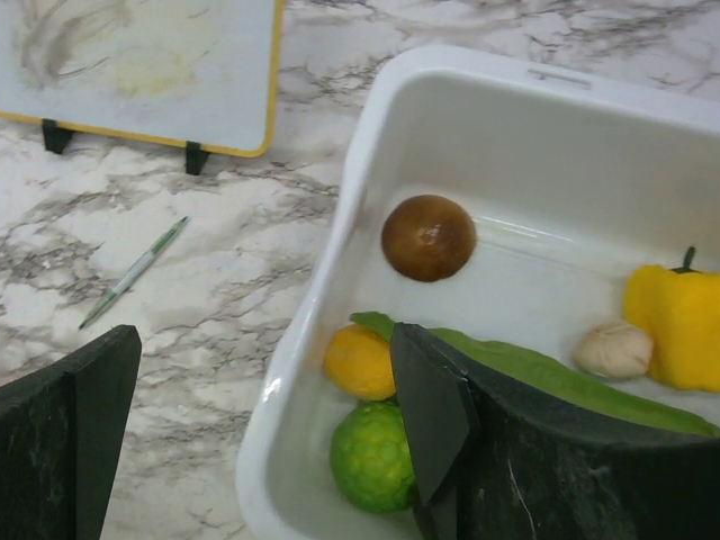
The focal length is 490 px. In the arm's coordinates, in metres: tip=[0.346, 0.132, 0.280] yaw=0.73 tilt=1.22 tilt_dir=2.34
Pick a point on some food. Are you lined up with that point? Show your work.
Food: pixel (429, 235)
Spot straight below the gripper: (298, 382)
Gap right in the image ≈ 0.100 m
Gap up in the image ≈ 0.125 m
Image right, in the arm's axes = (cos(yaw), sin(yaw)) = (cos(0.73), sin(0.73)) = (0.745, 0.667)
Image up, in the arm's axes = (-sin(yaw), cos(yaw)) = (-0.667, 0.745)
Move = gap right · image right + gap up · image up = 0.100 · (0.745, 0.667) + 0.125 · (-0.667, 0.745) = (-0.009, 0.160) m
New position = tip + move = (0.346, 0.132) + (-0.009, 0.160) = (0.337, 0.292) m
Distance to move = √((-0.009)² + 0.160²) = 0.160 m
Lined up (within 0.02 m)? 0.160 ≥ 0.02, so no
